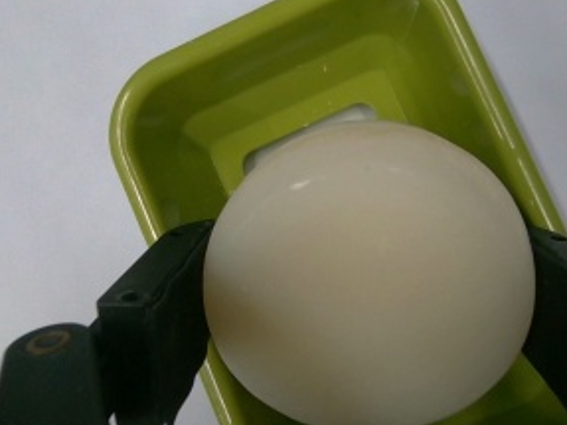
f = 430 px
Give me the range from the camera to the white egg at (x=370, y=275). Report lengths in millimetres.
Somewhere near 67 millimetres.

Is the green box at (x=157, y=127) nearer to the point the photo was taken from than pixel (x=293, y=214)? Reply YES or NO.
NO

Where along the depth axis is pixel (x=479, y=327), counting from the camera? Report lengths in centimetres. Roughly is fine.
The camera is 7 centimetres from pixel (x=479, y=327).

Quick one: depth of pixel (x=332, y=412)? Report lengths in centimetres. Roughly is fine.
Close to 7 centimetres.

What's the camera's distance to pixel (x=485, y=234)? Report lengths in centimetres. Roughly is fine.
The camera is 6 centimetres from pixel (x=485, y=234).

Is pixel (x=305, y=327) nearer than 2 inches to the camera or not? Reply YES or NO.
NO

